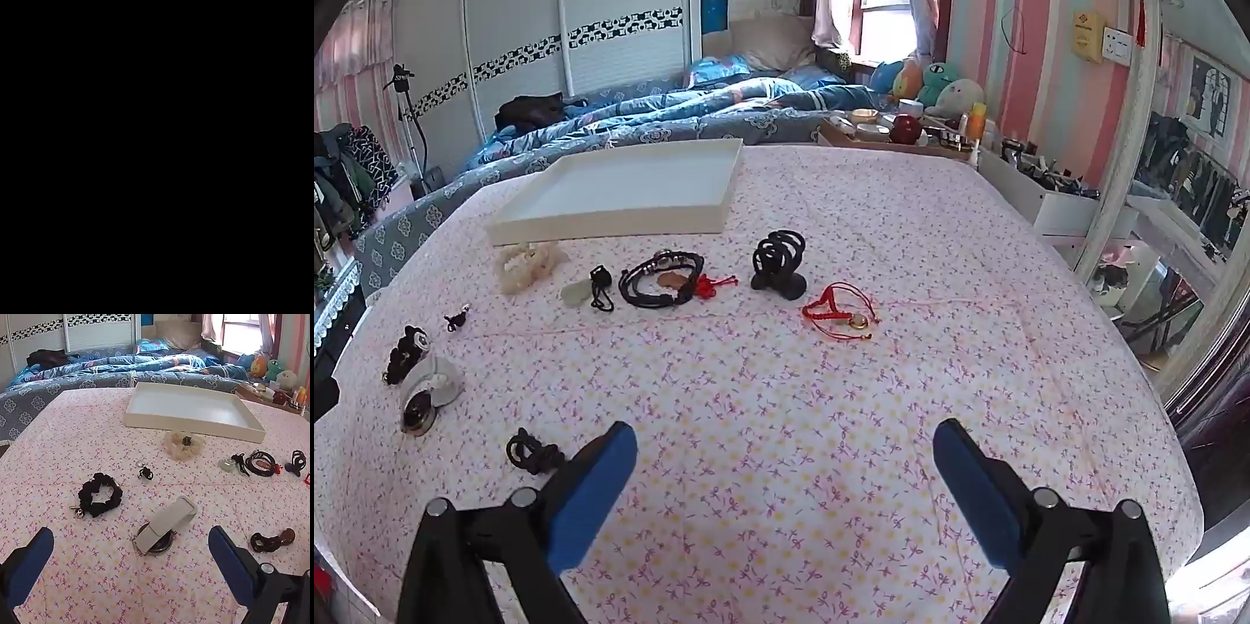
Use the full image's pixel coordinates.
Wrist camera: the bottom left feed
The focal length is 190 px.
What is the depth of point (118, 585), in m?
0.179
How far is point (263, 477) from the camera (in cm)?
29.0
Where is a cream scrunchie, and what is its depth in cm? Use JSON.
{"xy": [183, 444], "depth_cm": 33.9}
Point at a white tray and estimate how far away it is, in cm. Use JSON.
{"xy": [194, 424], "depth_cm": 37.4}
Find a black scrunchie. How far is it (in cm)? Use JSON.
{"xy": [99, 496], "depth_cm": 26.9}
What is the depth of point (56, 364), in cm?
182.1
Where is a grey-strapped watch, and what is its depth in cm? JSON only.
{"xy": [165, 525], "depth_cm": 19.5}
